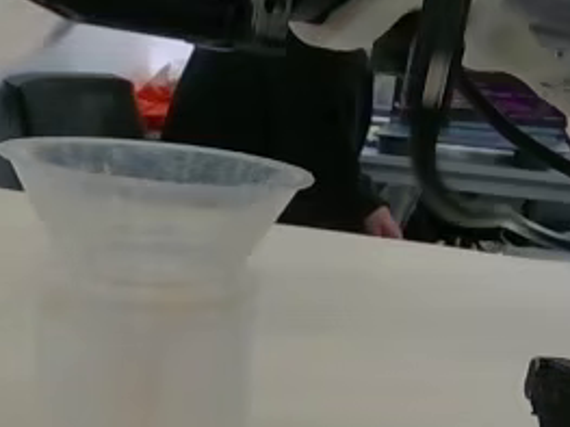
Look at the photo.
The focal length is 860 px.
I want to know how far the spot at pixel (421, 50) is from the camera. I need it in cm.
22.3 cm
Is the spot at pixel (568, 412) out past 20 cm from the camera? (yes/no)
no
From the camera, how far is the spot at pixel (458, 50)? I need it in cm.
22.6 cm
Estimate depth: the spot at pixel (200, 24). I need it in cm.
23.6 cm
